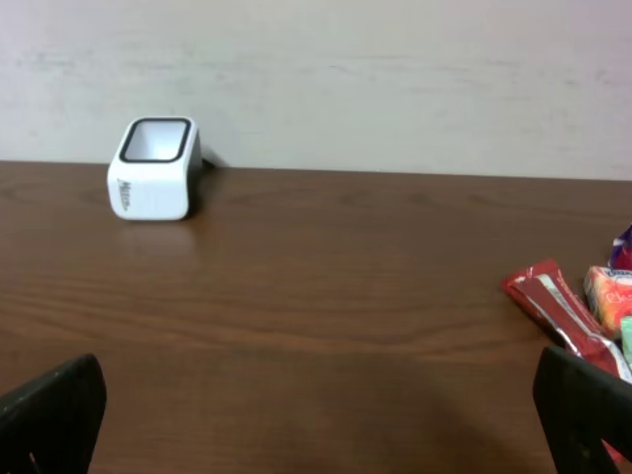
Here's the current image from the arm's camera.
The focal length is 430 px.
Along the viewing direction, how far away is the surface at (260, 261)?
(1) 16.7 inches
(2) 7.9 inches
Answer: (1)
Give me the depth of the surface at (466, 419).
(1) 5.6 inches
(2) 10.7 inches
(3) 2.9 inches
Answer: (2)
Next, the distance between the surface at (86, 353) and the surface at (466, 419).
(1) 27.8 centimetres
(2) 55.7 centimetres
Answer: (1)
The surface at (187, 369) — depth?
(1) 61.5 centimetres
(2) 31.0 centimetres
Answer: (2)
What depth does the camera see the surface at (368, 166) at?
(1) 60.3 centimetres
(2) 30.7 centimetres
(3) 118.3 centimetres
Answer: (1)
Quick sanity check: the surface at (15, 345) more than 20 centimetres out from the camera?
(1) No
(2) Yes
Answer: (2)
